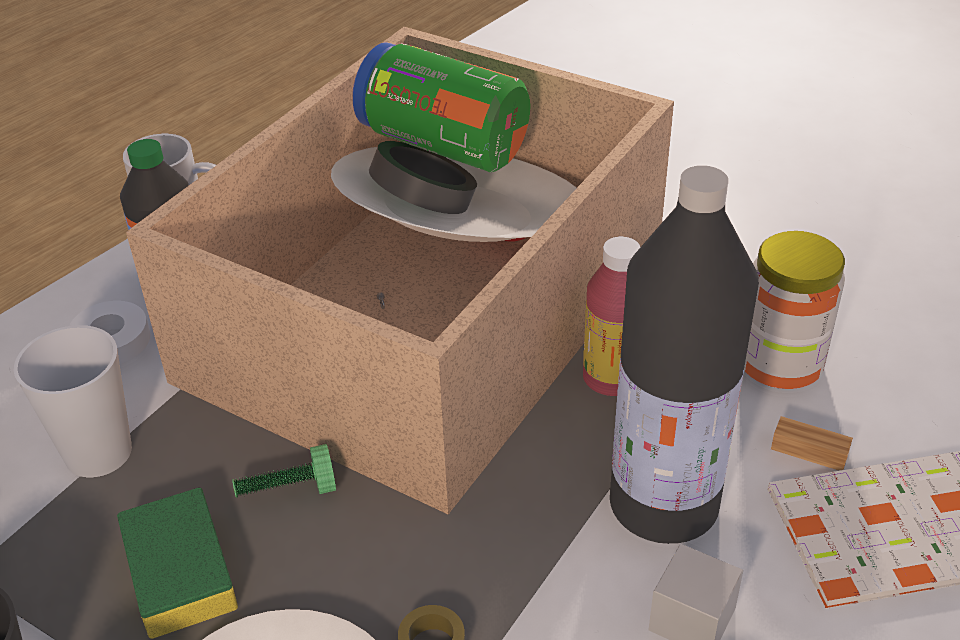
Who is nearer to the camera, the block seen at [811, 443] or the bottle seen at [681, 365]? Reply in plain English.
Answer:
In the comparison between the block seen at [811, 443] and the bottle seen at [681, 365], the closer to the camera is the bottle.
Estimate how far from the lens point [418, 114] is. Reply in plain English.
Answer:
Relative to the camera, point [418, 114] sits at a depth of 42.0 inches.
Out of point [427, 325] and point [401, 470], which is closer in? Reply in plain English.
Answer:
Looking at point [427, 325] and point [401, 470], the camera sits closer to point [401, 470].
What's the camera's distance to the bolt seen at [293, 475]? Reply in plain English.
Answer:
The bolt seen at [293, 475] sits 37.2 inches from the camera.
